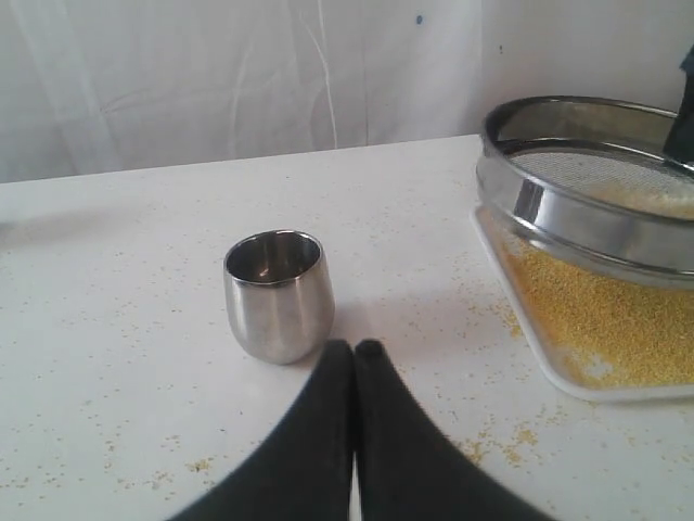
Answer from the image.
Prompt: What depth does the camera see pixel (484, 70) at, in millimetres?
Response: About 769 millimetres.

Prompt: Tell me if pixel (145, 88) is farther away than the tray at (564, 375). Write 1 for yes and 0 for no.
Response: 1

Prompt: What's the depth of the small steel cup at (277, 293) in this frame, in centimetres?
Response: About 33.2 centimetres.

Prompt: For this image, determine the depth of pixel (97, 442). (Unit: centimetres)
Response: About 32.8 centimetres.

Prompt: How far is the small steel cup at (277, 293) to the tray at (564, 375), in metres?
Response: About 0.195 metres.

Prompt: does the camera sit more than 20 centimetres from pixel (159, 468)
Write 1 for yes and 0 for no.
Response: 1

